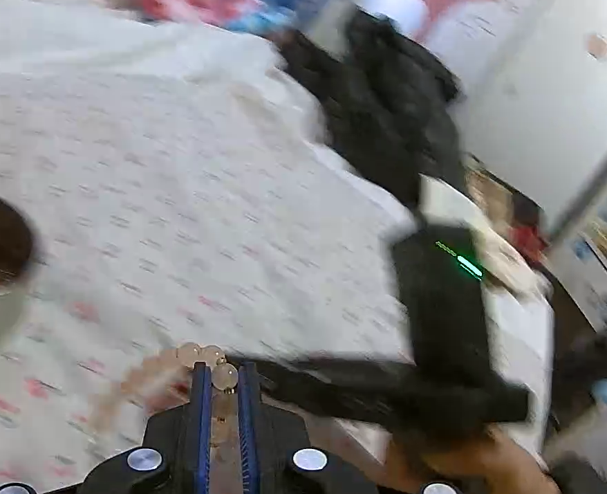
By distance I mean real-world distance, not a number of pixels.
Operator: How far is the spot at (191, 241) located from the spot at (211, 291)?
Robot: about 6.0 centimeters
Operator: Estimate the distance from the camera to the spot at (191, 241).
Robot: about 38.7 centimeters
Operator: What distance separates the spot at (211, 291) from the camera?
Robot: about 35.4 centimeters
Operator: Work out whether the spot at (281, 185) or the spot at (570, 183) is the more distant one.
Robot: the spot at (570, 183)
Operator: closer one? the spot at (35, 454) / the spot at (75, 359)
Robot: the spot at (35, 454)
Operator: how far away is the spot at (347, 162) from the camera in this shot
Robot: about 94.4 centimeters
